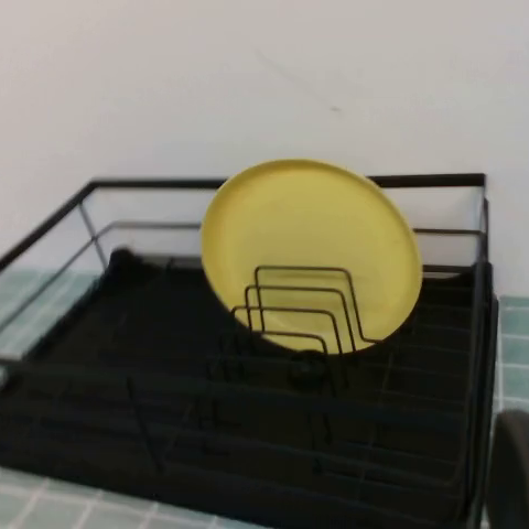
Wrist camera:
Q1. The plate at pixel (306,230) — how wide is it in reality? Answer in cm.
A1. I'd say 18.9 centimeters.

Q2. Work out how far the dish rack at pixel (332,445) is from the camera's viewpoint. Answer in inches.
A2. Around 19.1 inches.

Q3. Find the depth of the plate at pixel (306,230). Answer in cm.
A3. Estimated at 55.9 centimeters.

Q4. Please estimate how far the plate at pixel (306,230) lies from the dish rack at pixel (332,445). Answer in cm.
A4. Close to 17.8 centimeters.

